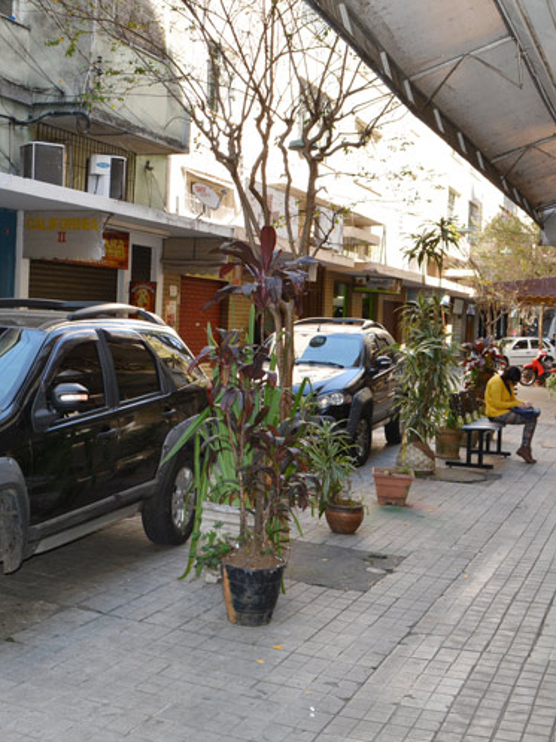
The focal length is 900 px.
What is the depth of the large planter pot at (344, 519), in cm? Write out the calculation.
Endpoints: (324, 515), (364, 515)
Real span ≈ 35.9 cm
Span in the image = 364 - 324 = 40 px
Depth = focal length · real span / span in the image = 900 · 35.9 / 40 = 807.8 cm
